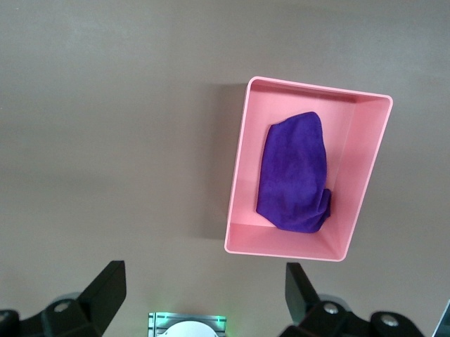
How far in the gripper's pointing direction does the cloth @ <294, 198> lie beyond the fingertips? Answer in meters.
0.405

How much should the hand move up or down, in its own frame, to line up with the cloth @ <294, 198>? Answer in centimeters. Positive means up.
-4.8

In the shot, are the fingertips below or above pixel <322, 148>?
below

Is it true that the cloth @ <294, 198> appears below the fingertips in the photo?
no

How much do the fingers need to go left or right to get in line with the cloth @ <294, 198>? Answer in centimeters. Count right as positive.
15.7

